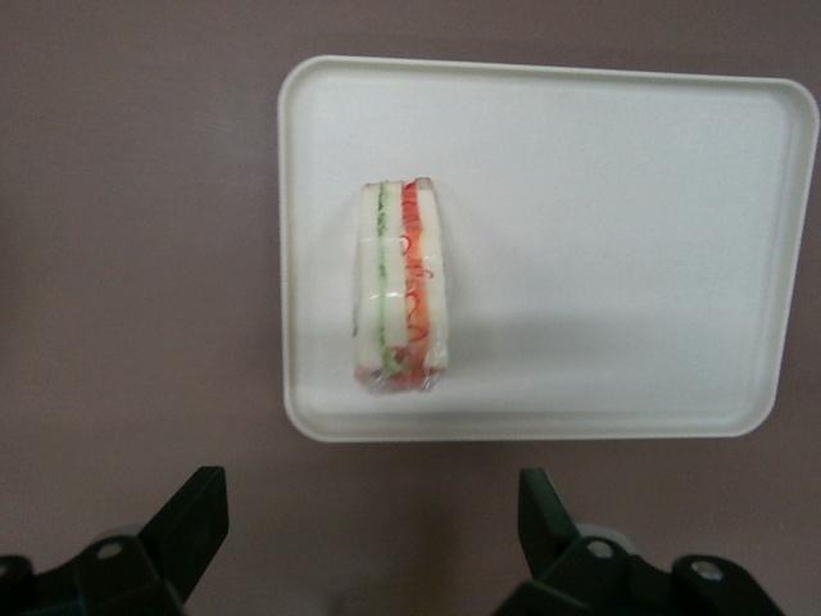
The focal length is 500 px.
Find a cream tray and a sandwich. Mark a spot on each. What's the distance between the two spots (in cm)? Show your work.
Cream tray: pixel (616, 244), depth ~ 36.3 cm
Sandwich: pixel (402, 285), depth ~ 28.5 cm
Gap across the image ~ 15.9 cm
Depth gap = 36.3 - 28.5 = 7.8 cm
Total distance = sqrt(gap across the image**2 + depth gap**2) = sqrt(15.9**2 + 7.8**2) = 17.7 cm
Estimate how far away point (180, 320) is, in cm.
35.4
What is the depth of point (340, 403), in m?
0.370
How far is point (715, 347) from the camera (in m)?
0.383
